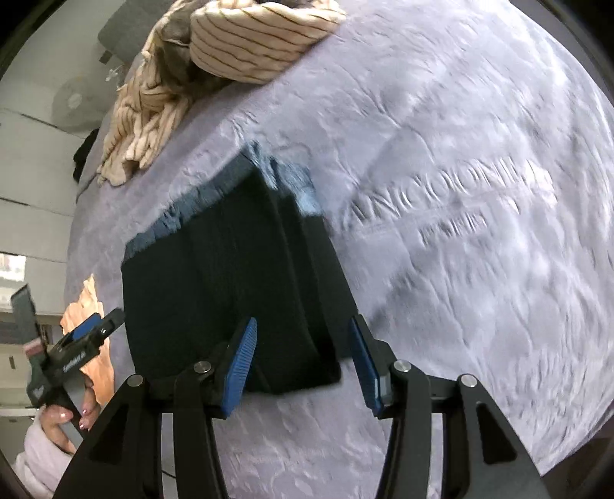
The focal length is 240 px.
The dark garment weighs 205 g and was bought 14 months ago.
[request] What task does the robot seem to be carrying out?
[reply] Folding or handling clothing
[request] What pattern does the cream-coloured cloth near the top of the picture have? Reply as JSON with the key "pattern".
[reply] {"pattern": "striped"}
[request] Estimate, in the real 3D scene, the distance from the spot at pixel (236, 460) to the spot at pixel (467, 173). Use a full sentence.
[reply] The 3D distance between the spot at pixel (236, 460) and the spot at pixel (467, 173) comes to 0.377 m.
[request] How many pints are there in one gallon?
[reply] Eight pints
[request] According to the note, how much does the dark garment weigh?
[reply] The dark garment weighs 205 g.
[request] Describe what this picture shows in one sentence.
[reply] Black gripper jaws are held over a dark garment lying on a pale grey embossed cover, with a striped cloth behind it and a hand near another gripper at the left.
